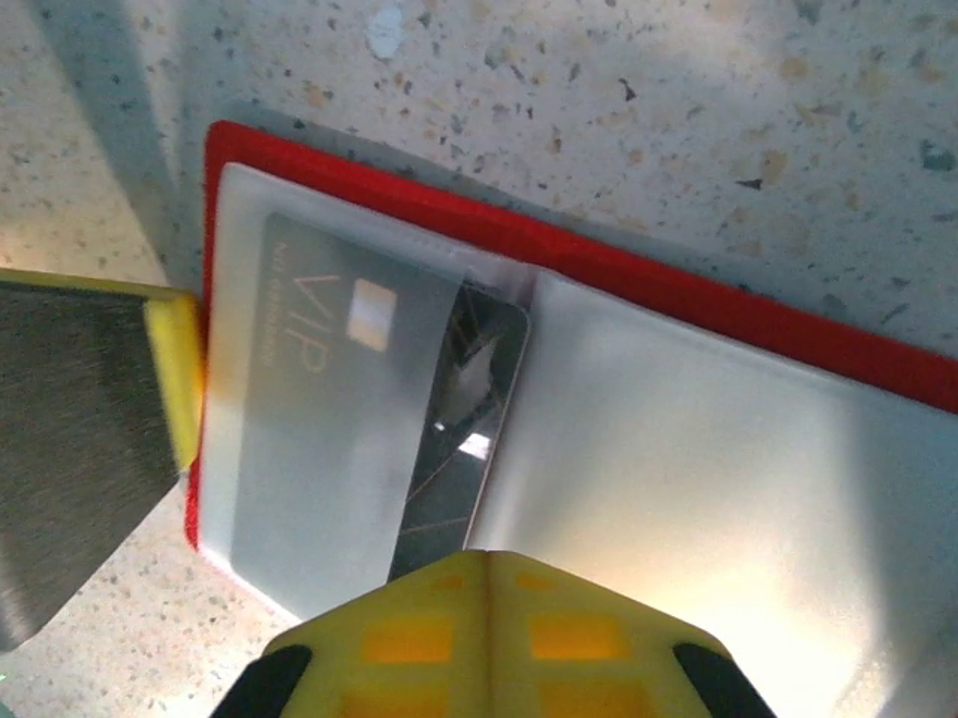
Does hugging the left side of the frame give less or more clearance from the red cover at (919, 374) than hugging the right side?
more
If a grasp were aimed at the exact centre of this view, on which side of the red cover at (919, 374) would the gripper close, left or right?
left
